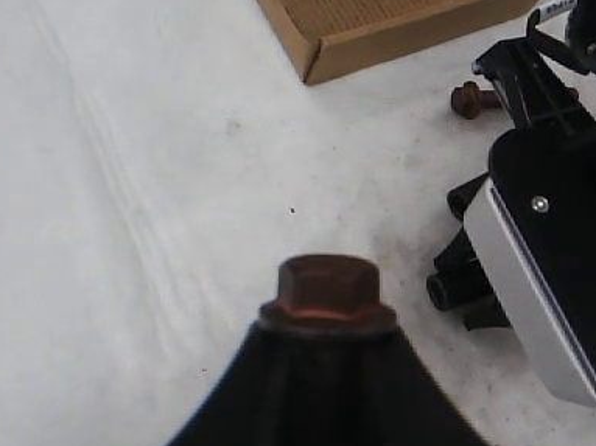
nearer the camera? the surface at (539, 319) or the rusty bolt at (326, 291) -> The rusty bolt at (326, 291).
Could you estimate how far the surface at (245, 181) is from the camera (cm)? Roughly is fine. Write numbers in words. -> Thirty-seven centimetres.
Find the distance between the surface at (579, 266) and the camera. (in cm) Roughly is fine. Write numbers in words. -> Twenty-two centimetres.
what's the real distance the rusty bolt at (326, 291) to the surface at (245, 181)
(in cm) Roughly is fine. Write numbers in words. -> Twenty-seven centimetres.
